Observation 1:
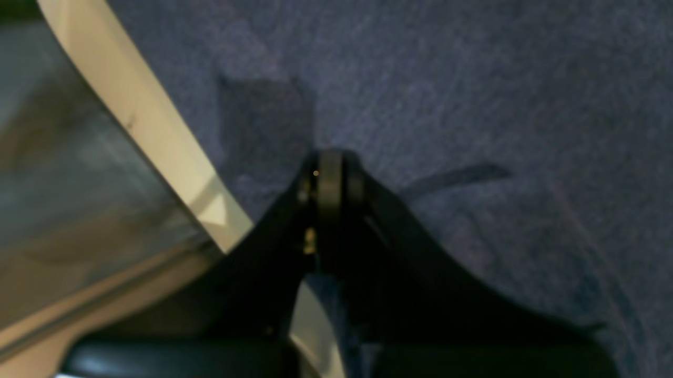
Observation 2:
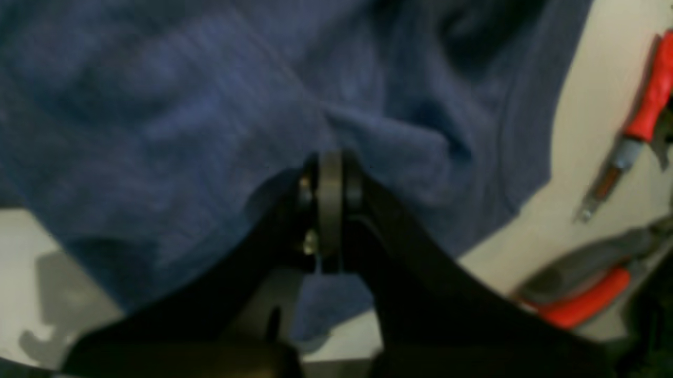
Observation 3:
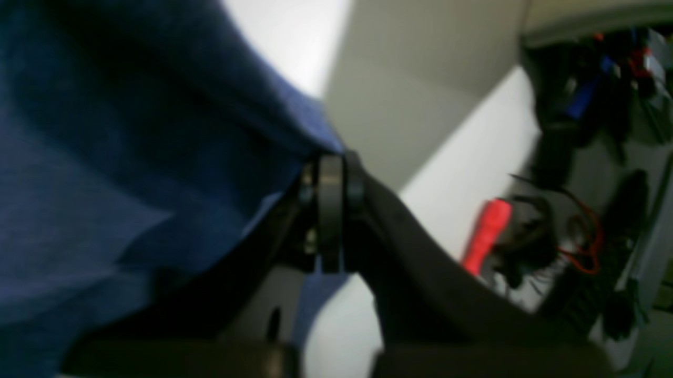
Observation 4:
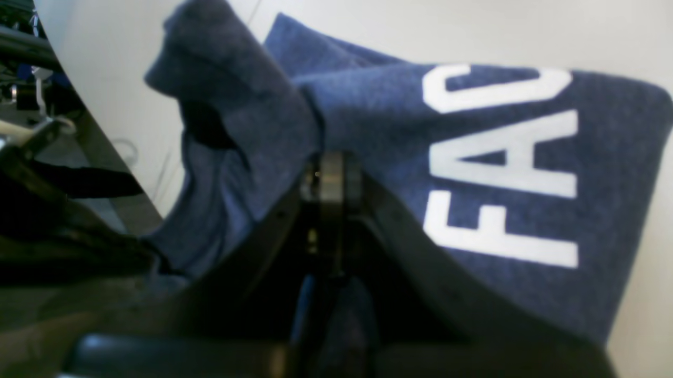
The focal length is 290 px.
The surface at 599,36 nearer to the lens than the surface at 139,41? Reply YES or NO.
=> YES.
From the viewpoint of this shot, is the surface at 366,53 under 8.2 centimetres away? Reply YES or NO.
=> NO.
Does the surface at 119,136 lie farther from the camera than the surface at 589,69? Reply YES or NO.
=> YES.
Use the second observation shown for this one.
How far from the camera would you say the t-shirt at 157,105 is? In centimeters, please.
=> 12.6 centimetres.
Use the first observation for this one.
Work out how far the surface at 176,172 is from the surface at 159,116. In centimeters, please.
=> 3.6 centimetres.
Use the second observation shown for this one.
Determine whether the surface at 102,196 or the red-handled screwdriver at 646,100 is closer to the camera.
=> The surface at 102,196.
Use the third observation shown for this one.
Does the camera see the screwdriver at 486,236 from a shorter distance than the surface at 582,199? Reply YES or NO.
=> YES.
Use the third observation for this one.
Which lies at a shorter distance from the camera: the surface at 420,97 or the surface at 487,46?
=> The surface at 420,97.
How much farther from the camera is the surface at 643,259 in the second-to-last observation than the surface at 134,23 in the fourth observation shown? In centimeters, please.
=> 23.3 centimetres.
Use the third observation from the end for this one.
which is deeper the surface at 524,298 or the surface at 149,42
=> The surface at 524,298.
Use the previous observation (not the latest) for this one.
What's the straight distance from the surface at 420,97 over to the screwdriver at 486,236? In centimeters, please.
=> 13.8 centimetres.
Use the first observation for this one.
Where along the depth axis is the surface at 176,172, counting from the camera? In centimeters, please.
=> 18.3 centimetres.
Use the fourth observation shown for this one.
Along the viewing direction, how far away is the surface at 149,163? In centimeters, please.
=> 25.4 centimetres.
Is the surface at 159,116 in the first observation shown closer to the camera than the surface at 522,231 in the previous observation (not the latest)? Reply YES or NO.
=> YES.
